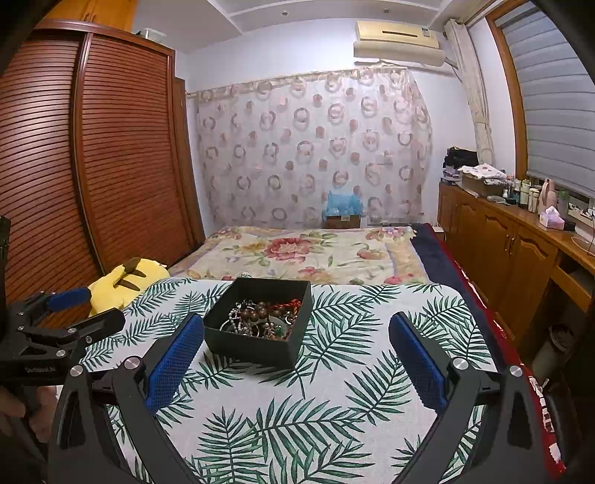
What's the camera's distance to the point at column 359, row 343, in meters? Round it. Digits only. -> 0.29
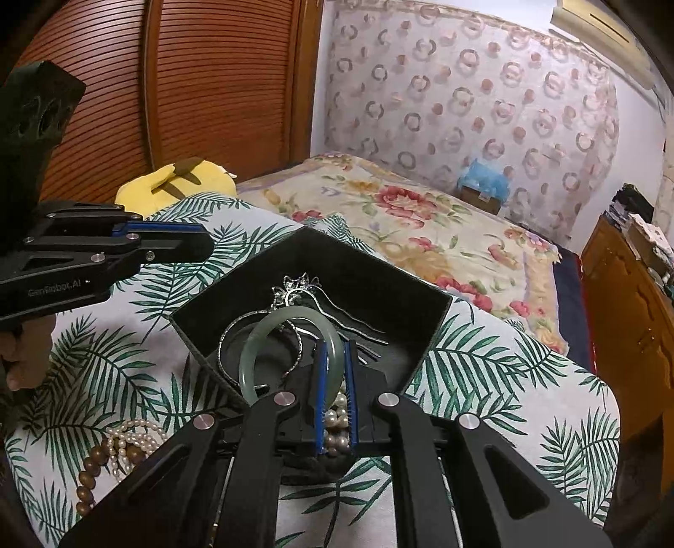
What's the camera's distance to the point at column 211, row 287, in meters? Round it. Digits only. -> 0.15
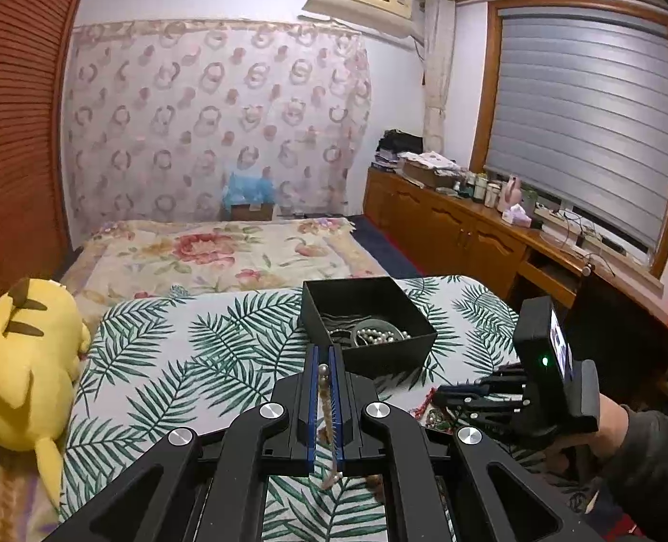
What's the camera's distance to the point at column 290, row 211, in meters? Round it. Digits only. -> 2.24
